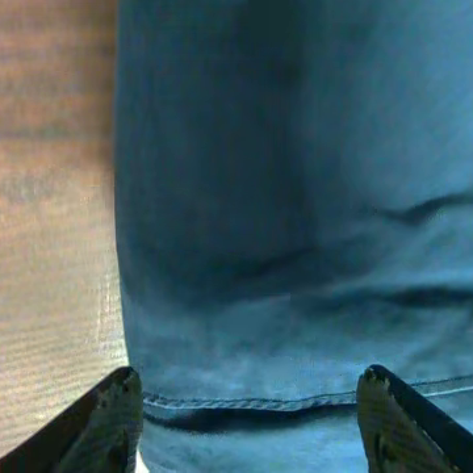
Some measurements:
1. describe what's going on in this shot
a piece of dark blue fabric with some creases and a stitched seam is lying on a brown wooden-looking surface. two black gripper fingers poke in from the bottom of the frame, close to the seam.
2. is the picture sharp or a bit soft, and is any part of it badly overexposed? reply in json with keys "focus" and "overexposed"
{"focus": "a bit soft", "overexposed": false}
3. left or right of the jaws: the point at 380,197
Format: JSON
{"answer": "right"}
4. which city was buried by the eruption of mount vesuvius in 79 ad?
pompeii was buried by the eruption, along with nearby herculaneum.
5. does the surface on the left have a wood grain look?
yes, it does
